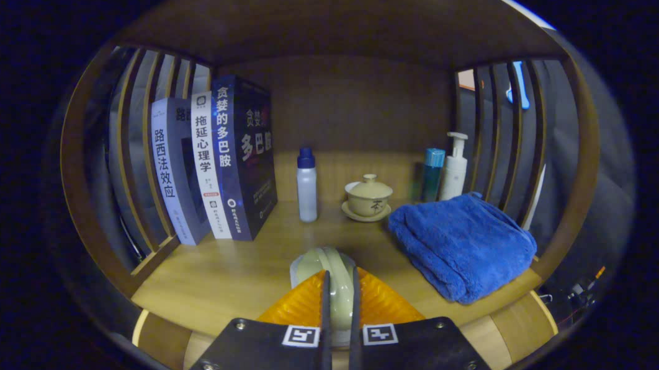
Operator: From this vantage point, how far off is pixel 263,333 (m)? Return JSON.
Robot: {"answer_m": 0.052}
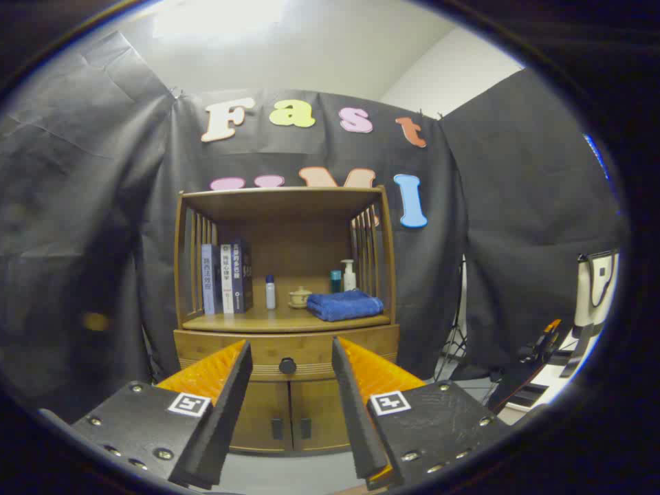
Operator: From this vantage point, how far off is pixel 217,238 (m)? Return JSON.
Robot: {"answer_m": 0.807}
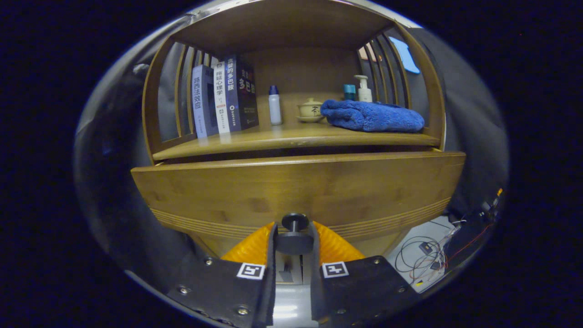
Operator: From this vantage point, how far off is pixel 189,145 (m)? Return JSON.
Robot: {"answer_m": 0.242}
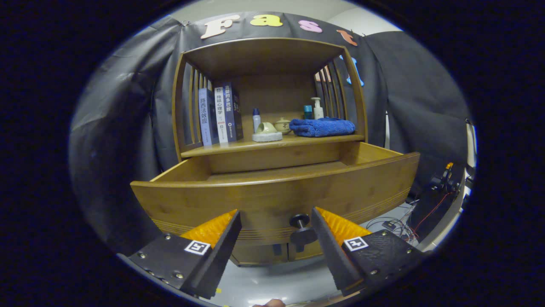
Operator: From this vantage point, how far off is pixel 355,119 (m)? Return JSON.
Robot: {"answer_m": 0.774}
